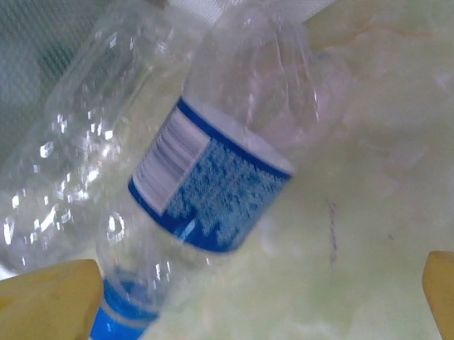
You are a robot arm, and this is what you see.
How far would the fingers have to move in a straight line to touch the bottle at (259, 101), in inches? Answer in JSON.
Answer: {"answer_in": 2.2}
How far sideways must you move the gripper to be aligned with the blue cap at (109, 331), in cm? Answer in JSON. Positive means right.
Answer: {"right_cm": -6.3}
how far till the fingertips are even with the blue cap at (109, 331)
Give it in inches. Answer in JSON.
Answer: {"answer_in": 0.8}
